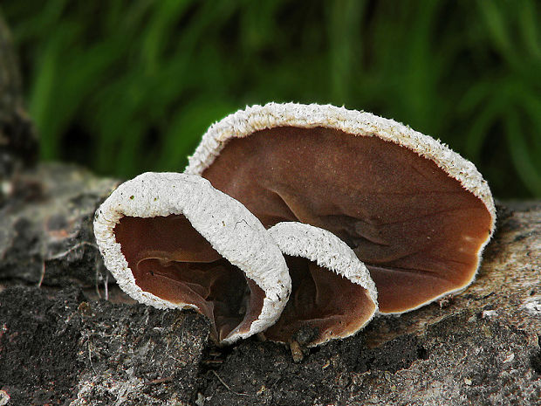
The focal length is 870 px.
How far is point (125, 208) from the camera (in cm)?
16.2
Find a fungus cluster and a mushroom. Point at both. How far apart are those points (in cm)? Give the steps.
Fungus cluster: pixel (269, 211), depth ≈ 18.5 cm
Mushroom: pixel (358, 192), depth ≈ 17.7 cm
Gap across the image ≈ 1.8 cm
Depth gap = 18.5 - 17.7 = 0.8 cm
Straight-line distance = √(gap across the image² + depth gap²) = √(1.8² + 0.8²) = 2.0 cm
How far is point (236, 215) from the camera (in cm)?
15.8
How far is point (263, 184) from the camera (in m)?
0.184
